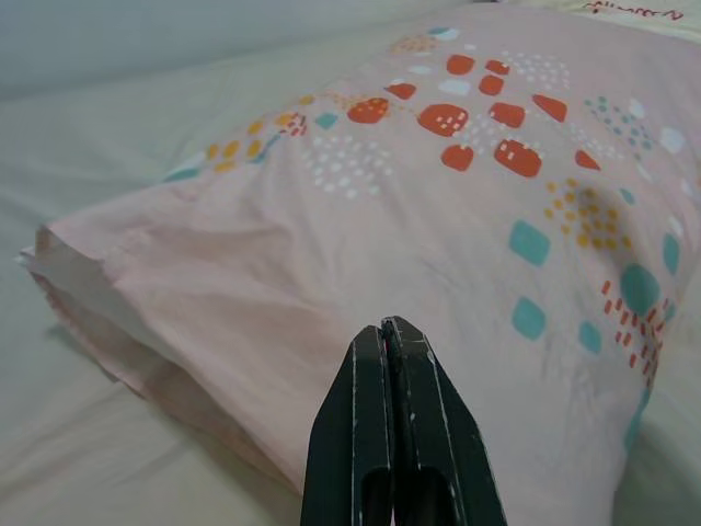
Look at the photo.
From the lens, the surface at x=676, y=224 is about 31.9 centimetres away.
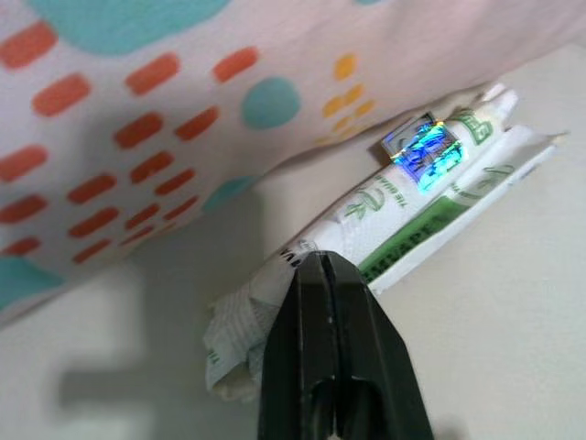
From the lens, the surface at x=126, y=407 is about 10.8 centimetres away.
